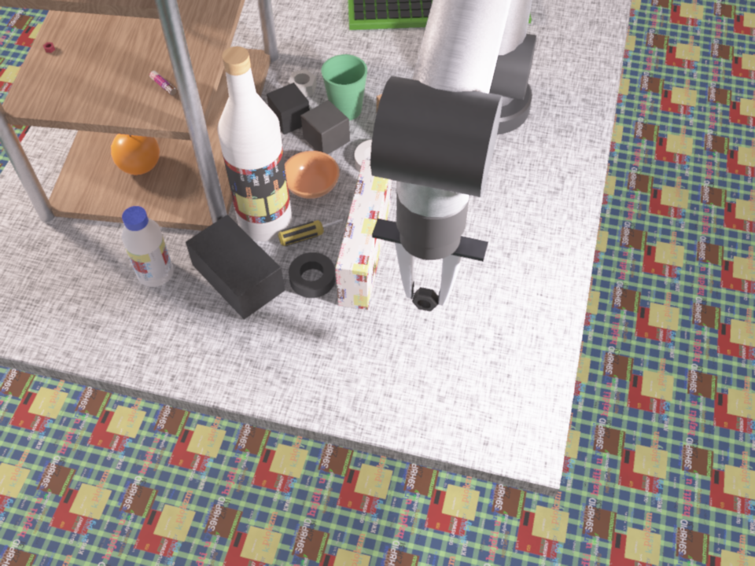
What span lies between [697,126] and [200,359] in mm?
1925

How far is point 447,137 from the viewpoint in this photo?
76.5 centimetres

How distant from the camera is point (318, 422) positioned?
42.77 inches

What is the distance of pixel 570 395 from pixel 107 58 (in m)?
0.73

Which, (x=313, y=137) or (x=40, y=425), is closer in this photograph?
(x=313, y=137)

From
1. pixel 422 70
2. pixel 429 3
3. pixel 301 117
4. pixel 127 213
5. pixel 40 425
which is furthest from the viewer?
pixel 40 425

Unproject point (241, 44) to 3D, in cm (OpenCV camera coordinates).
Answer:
(-22.3, -39.0, 146.3)

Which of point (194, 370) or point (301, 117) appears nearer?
point (194, 370)

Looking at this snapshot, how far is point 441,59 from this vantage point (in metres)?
0.80

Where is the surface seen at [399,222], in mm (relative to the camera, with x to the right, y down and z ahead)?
(22, -60, 885)

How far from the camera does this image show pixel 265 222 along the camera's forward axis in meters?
1.21

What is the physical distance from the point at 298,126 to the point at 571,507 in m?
1.09

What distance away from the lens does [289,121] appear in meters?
1.33

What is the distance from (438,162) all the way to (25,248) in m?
0.71

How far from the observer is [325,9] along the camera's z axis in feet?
4.95

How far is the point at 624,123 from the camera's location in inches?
101.97

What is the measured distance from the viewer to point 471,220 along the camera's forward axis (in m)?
1.26

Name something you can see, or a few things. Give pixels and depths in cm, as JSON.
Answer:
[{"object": "bowl", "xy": [311, 174], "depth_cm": 130.2}, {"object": "box", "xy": [236, 266], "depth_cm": 114.8}]
